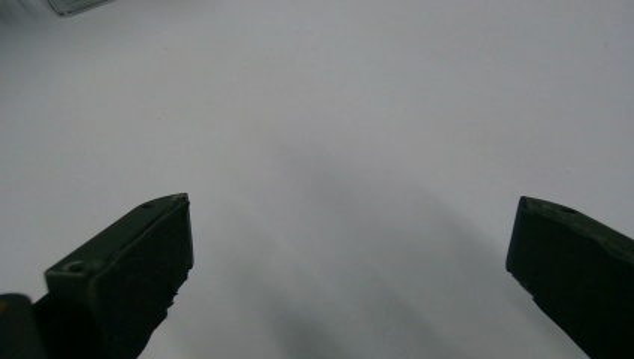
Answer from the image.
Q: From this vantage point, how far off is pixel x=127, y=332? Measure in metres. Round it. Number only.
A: 0.06
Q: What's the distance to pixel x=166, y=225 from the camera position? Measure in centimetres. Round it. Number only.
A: 8
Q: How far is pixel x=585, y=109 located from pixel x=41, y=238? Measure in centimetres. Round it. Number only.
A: 29
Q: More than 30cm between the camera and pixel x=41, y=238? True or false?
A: false
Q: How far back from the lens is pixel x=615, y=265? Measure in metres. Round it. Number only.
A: 0.06
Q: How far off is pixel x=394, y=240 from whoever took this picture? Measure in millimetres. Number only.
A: 143
